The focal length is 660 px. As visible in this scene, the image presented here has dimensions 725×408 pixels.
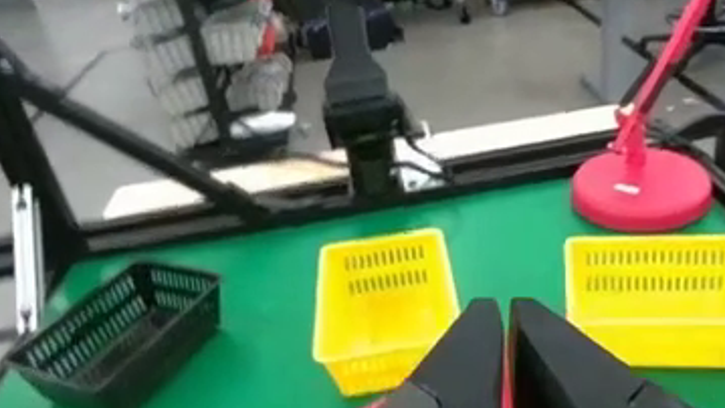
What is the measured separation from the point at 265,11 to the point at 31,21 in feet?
10.496

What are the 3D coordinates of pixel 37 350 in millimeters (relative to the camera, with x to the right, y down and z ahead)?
(-264, 120, 565)

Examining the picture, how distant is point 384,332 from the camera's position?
1.891 ft

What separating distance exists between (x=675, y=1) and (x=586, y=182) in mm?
3402

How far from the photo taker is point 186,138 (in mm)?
2781

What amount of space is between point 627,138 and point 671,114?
2140mm

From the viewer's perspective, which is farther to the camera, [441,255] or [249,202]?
[249,202]

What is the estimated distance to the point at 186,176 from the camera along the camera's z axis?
2.385 ft

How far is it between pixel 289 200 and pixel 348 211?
6.9 cm

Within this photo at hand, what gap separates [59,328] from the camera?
0.583 m

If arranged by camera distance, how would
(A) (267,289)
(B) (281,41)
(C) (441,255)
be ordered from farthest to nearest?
1. (B) (281,41)
2. (A) (267,289)
3. (C) (441,255)

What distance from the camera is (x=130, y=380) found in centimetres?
52.7

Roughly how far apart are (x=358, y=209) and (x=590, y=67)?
107.57 inches

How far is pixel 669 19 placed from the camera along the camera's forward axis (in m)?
3.287

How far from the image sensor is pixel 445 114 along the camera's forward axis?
2912 millimetres

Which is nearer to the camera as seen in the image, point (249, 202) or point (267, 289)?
point (267, 289)

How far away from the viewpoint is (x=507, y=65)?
331.5 cm

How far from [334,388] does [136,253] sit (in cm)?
34.3

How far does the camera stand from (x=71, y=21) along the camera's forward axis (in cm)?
516.1

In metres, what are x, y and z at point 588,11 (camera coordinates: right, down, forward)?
(1.405, -1.198, 3.935)

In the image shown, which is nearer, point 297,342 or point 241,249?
point 297,342

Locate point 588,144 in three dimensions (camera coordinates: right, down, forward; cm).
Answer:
(27.8, -7.3, 77.7)

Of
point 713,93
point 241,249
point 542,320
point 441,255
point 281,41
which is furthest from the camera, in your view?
point 281,41
